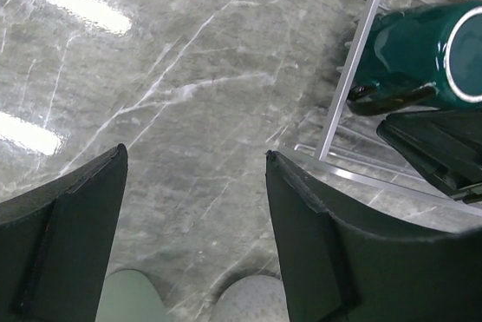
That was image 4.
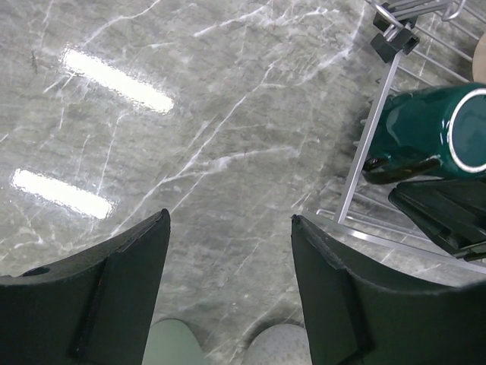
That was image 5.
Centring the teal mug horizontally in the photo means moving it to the left.
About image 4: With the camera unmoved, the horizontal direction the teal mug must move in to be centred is left.
